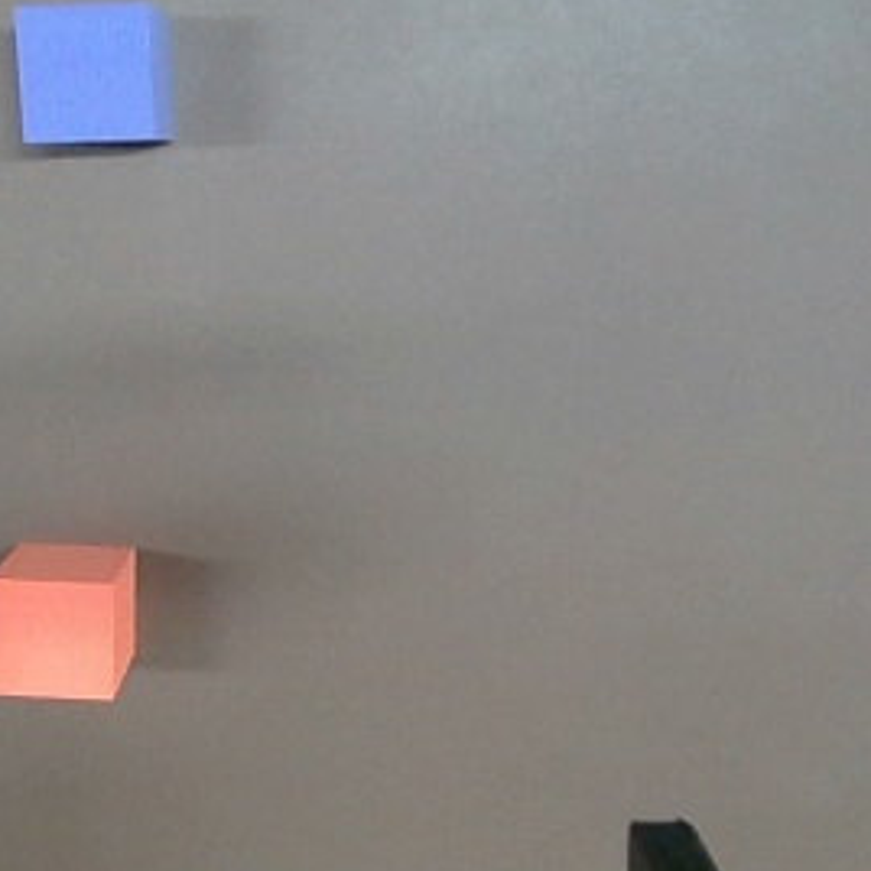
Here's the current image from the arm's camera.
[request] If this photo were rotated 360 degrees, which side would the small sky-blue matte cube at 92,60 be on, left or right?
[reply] left
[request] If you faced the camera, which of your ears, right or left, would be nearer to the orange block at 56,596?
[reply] right
